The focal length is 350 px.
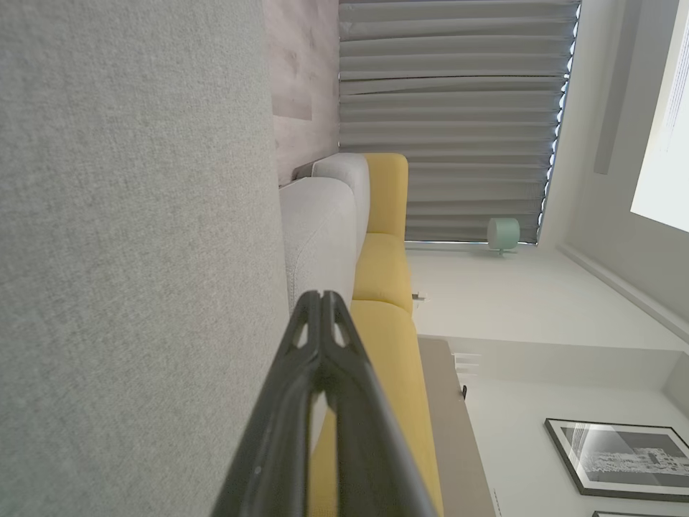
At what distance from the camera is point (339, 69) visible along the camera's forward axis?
3206 mm

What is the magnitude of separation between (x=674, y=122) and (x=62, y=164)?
10.882ft

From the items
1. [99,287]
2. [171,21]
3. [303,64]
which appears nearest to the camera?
[99,287]

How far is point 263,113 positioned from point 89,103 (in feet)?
0.661

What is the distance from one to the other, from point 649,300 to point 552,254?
40.21 inches

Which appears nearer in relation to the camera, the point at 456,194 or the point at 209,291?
the point at 209,291

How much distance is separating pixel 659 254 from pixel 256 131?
2.998 metres

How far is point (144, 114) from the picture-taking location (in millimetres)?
144

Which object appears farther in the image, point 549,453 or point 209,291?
point 549,453

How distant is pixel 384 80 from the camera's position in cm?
325.6

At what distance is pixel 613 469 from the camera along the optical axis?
1472 millimetres

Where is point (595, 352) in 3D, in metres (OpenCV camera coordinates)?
(1.354, 0.511, 1.935)

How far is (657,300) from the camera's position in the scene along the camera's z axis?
2361 mm

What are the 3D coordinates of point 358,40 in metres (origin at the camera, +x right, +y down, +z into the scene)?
(0.120, -1.933, 3.168)

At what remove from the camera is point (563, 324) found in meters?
2.137

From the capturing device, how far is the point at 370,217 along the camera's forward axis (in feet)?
9.244

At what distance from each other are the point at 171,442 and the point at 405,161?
2.838 m

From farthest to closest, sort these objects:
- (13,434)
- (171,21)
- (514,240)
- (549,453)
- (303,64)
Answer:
(514,240) > (303,64) > (549,453) > (171,21) > (13,434)

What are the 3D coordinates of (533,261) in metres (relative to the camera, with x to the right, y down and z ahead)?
(1.656, 0.024, 3.186)

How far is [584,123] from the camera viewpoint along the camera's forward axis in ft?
10.405

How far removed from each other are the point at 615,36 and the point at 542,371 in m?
2.807

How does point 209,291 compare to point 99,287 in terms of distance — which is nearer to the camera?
point 99,287

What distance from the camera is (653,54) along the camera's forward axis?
2.511 metres
